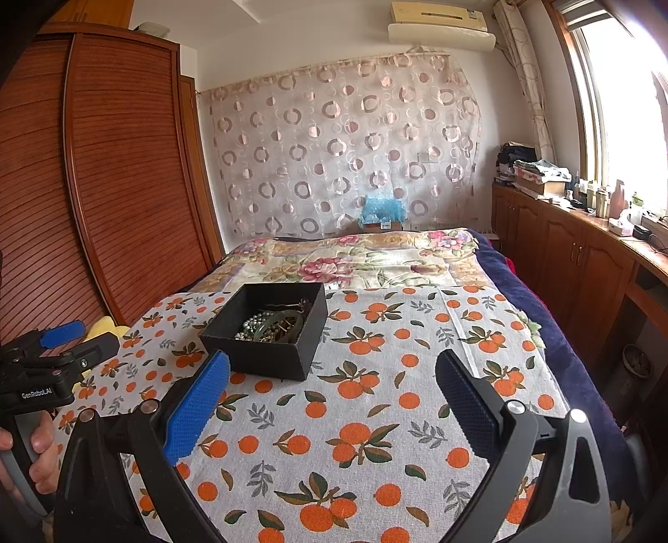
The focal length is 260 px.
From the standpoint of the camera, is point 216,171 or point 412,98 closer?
point 412,98

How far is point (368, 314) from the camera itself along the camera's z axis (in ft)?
1.202

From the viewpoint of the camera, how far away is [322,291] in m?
0.341

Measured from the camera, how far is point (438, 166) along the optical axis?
1.777 meters

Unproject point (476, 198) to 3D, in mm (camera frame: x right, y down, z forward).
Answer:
(1198, -699, 1828)

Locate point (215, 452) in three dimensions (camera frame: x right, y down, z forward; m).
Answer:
(-0.114, 0.167, 0.190)

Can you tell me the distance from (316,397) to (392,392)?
0.079 meters

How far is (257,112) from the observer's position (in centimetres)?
174.6

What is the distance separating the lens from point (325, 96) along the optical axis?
1.640 meters

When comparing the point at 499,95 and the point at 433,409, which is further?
the point at 499,95

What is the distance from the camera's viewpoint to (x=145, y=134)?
793 mm

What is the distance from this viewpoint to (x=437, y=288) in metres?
0.397

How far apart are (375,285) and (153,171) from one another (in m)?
1.135

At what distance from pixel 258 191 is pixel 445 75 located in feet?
6.192

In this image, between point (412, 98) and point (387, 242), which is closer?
point (387, 242)

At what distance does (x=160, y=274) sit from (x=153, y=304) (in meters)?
0.144

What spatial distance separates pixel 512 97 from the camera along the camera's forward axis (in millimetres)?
1330
